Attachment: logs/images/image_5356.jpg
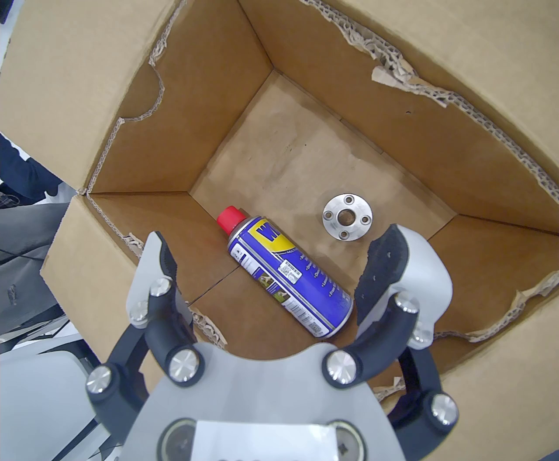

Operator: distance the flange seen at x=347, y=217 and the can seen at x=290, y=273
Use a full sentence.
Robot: The flange seen at x=347, y=217 and the can seen at x=290, y=273 are 9.7 cm apart.
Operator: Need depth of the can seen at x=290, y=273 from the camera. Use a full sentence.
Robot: Measured from the camera, the can seen at x=290, y=273 is 23.8 cm away.
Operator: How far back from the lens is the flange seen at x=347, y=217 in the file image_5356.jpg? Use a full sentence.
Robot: In camera coordinates, the flange seen at x=347, y=217 in the file image_5356.jpg has a depth of 25.0 cm.
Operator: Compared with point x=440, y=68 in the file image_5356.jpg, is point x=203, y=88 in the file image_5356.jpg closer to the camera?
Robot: No
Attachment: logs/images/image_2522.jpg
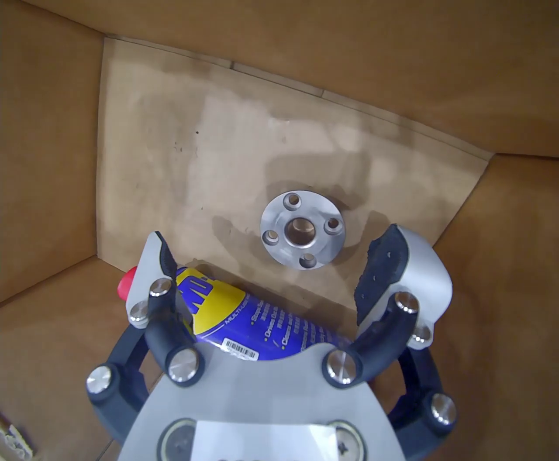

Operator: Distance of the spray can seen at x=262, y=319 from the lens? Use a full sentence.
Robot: Measured from the camera, the spray can seen at x=262, y=319 is 15.1 cm away.
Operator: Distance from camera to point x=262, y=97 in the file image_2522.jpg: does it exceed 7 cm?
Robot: Yes
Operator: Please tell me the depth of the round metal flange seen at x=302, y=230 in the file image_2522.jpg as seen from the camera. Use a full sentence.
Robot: The picture puts the round metal flange seen at x=302, y=230 in the file image_2522.jpg at a depth of 14.0 cm.
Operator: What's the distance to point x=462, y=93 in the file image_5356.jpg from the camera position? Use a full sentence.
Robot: The estimated depth of point x=462, y=93 in the file image_5356.jpg from the camera is 9.6 cm.
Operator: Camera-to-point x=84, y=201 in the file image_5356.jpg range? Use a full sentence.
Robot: Measured from the camera, point x=84, y=201 in the file image_5356.jpg is 19.1 cm away.
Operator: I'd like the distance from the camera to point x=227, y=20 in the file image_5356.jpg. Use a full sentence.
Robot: Seen from the camera, point x=227, y=20 in the file image_5356.jpg lies at a depth of 17.2 cm.
